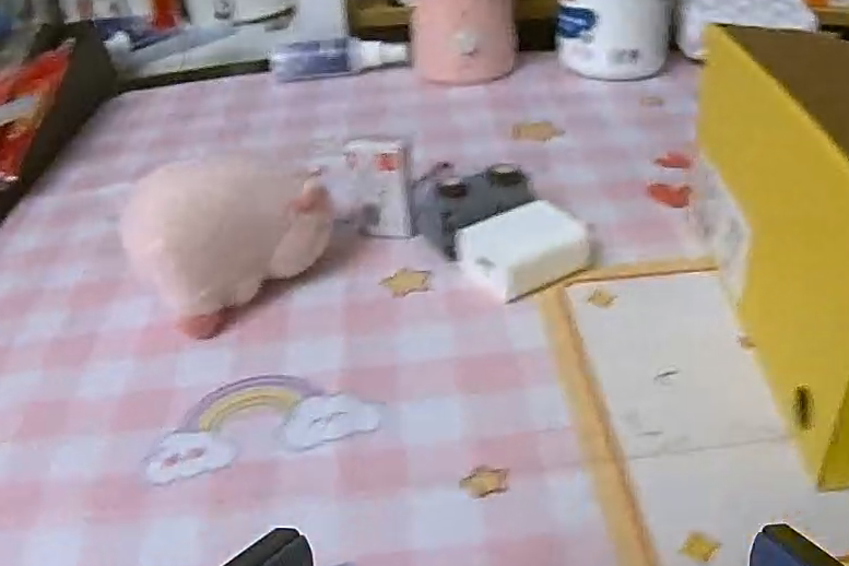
To keep the part of the black tray at (44,139) in view, which half of the photo should you cover, the right or left? Right.
Cutting the print down the middle and keeping only the left piece, would you still have most of the pink plush pig? Yes.
If the green-lidded white jar and the white block at (523,248) were lined up directly in front of the lens without changing how far each is from it, which would be at least partly hidden, the green-lidded white jar or the white block at (523,248)? The green-lidded white jar.
